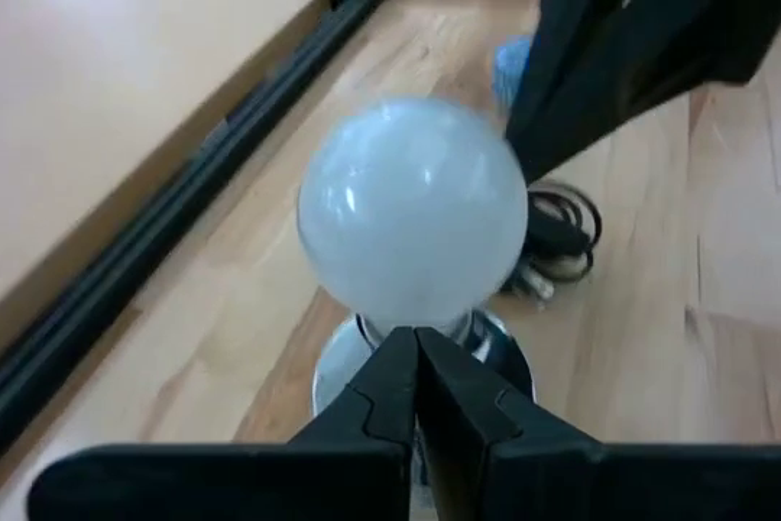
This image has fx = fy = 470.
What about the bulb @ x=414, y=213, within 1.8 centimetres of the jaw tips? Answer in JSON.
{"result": false}

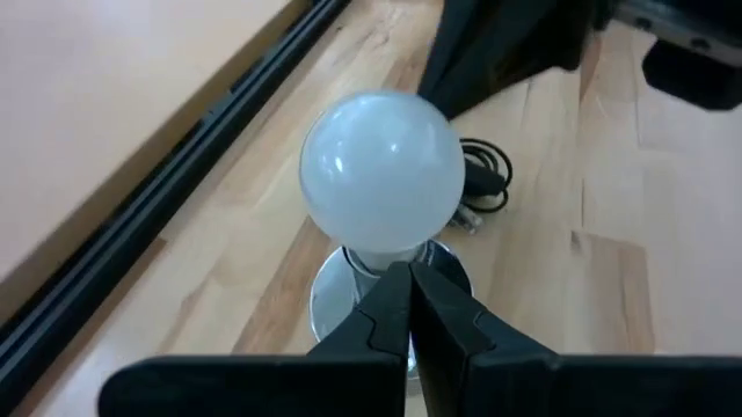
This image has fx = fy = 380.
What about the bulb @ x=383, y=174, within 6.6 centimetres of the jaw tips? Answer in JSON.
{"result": true}

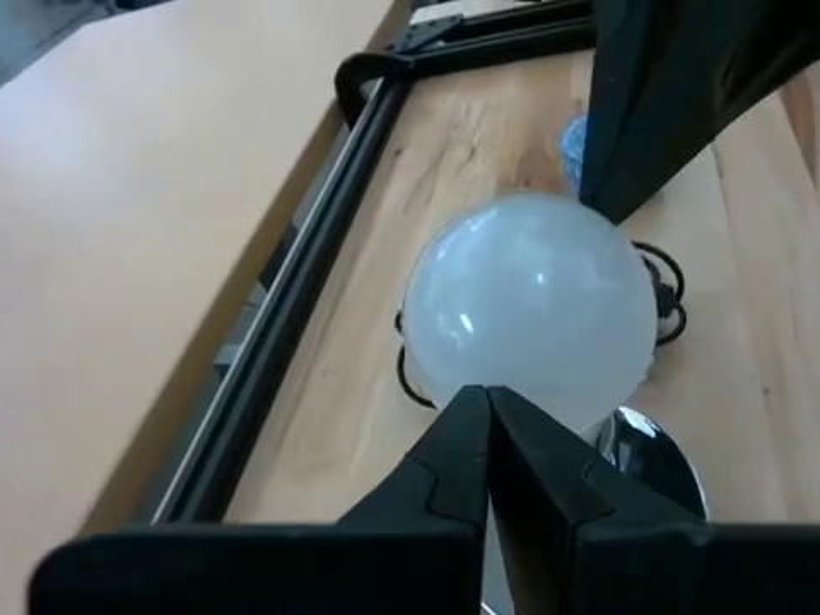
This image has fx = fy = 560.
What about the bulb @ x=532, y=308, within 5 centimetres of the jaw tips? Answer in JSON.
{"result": true}

